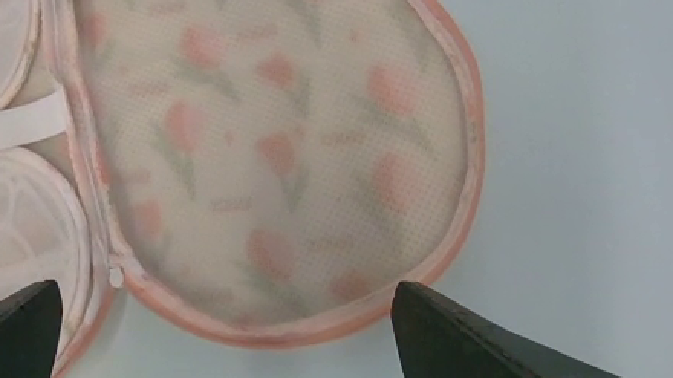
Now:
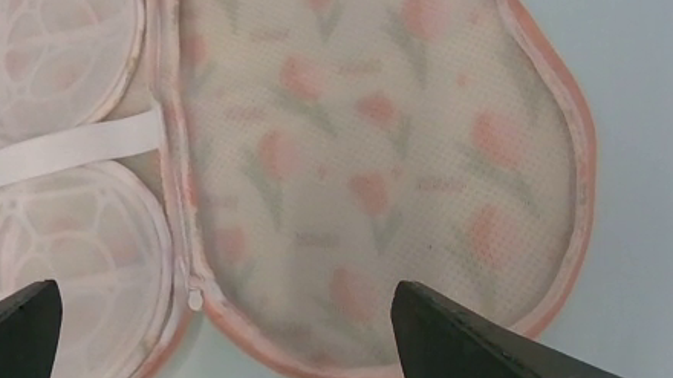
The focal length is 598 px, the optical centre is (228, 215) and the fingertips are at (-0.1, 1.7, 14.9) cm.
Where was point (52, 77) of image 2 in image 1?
out of view
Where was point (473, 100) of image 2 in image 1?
[366, 54]
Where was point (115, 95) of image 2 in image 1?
[16, 81]
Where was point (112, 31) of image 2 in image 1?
[8, 17]
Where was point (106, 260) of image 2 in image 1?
[23, 249]
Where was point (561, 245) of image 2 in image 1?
[457, 184]
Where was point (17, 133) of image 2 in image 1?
out of view
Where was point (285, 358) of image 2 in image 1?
[210, 324]
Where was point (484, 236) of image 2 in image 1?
[387, 183]
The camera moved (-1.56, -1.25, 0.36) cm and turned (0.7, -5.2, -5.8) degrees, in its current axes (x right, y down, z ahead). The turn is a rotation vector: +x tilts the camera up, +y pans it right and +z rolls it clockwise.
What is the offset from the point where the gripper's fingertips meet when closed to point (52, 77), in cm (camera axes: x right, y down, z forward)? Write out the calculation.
In image 1: out of view, so can't triangulate
Depth ≈ 36.9 cm
Right of the camera = (x - centre x) × depth / focal length = (52 - 228) × 36.9 / 598 = -10.9 cm
Down from the camera = (y - centre y) × depth / focal length = (77 - 215) × 36.9 / 598 = -8.5 cm
From the fingertips = (right, down, depth) - fingertips = (-10.9, -8.5, 36.9) - (-0.1, 1.7, 14.9) = (-10.8, -10.2, 22.0) cm
Is that point where the fingertips would close? no
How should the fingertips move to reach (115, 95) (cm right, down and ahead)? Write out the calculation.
In image 1: (16, 81)
Lens distortion: small
With the camera's turn undone = (16, 81) rotated by (-0.7, 5.2, 5.8) degrees = (89, 75)
Disparity in x = 89 - 115 = -26 px
Pixels from centre = 89 - 228 = -139 px
Depth = (focal length × move right - pixels from centre × move ahead) / disparity = (598 × (-1.56) - (-139) × 0.36) / (-26) = (-932.88 - (-50.04)) / (-26) = -882.84 / (-26) = 34.0 cm
Right of the camera = (x - centre x) × depth / focal length = (115 - 228) × 34.0 / 598 = -6.4 cm
Down from the camera = (y - centre y) × depth / focal length = (95 - 215) × 34.0 / 598 = -6.8 cm
From the fingertips = (right, down, depth) - fingertips = (-6.4, -6.8, 34.0) - (-0.1, 1.7, 14.9) = (-6.3, -8.5, 19.1) cm
Is that point where the fingertips would close? no
